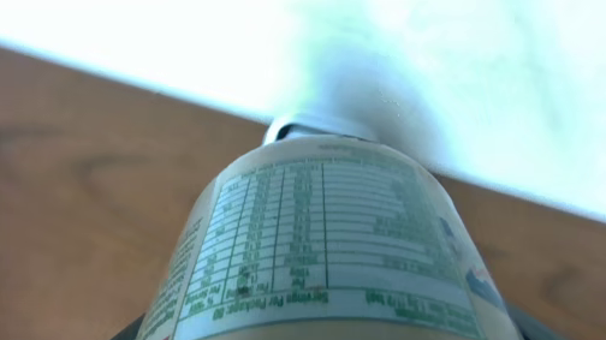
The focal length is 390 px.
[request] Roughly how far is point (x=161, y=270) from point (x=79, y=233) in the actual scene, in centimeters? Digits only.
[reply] 7.4
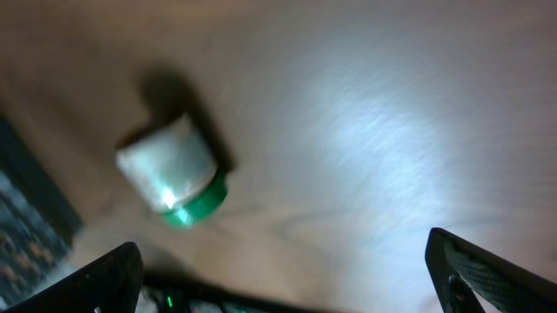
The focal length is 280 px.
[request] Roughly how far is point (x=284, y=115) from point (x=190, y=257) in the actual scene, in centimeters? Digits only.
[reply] 31.5
